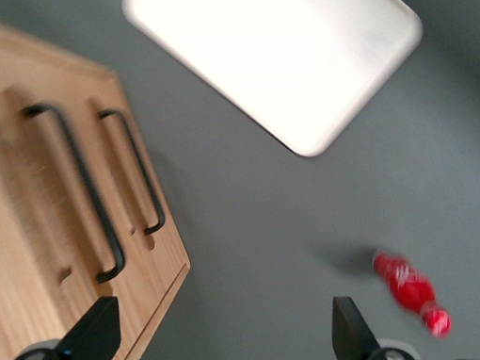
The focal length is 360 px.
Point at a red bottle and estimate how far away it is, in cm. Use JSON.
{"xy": [410, 287], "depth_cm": 49.1}
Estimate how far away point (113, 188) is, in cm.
43.7
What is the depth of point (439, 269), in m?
0.595
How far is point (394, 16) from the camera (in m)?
0.547
